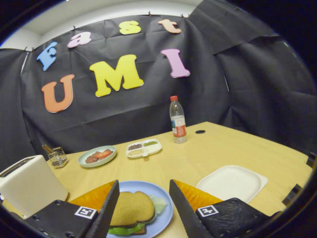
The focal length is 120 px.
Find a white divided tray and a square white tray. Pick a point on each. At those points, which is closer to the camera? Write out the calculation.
White divided tray: at (143, 147), depth ≈ 53.7 cm
Square white tray: at (232, 182), depth ≈ 18.6 cm
Comparison: 18.6 < 53.7
Closer to the camera: square white tray
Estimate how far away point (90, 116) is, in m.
0.766
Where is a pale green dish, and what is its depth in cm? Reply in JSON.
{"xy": [97, 156], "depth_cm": 52.4}
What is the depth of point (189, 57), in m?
0.794
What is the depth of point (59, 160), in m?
0.466
